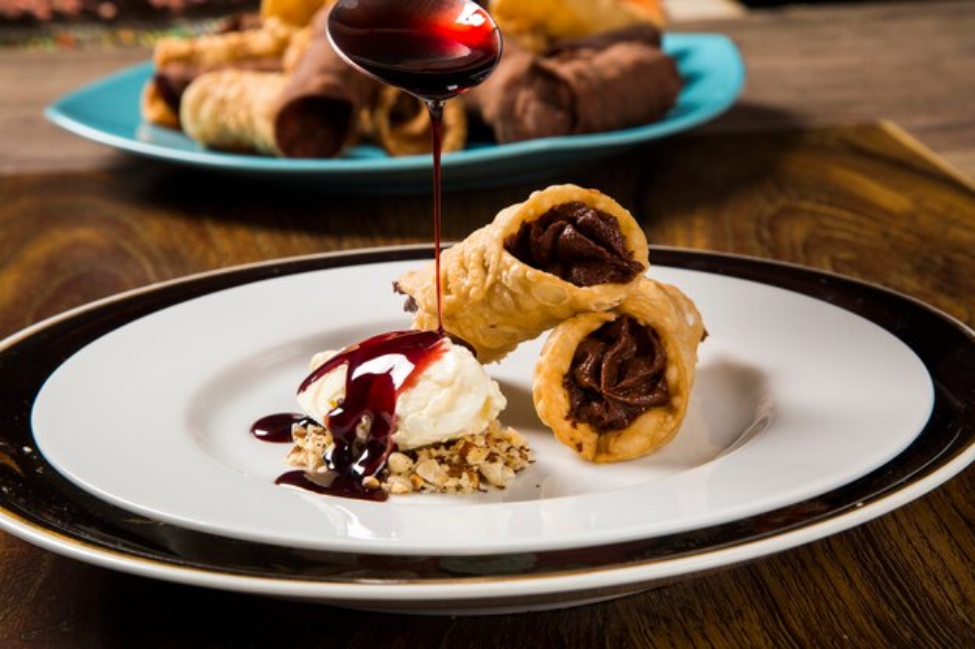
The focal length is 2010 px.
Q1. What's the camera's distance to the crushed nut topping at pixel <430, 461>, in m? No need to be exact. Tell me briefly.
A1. Looks like 0.53 m.

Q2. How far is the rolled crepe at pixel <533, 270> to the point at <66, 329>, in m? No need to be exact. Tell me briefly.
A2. Looks like 0.14 m.

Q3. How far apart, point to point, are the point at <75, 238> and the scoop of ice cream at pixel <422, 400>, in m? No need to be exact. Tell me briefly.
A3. Looks like 0.29 m.

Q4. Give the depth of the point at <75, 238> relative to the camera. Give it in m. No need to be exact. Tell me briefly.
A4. I'd say 0.77 m.

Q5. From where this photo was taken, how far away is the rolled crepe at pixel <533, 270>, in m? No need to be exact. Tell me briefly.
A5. It's about 0.54 m away.

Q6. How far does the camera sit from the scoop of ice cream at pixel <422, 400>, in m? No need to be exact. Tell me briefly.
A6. It's 0.53 m away.

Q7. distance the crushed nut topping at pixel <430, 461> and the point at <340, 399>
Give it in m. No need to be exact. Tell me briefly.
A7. ~0.03 m

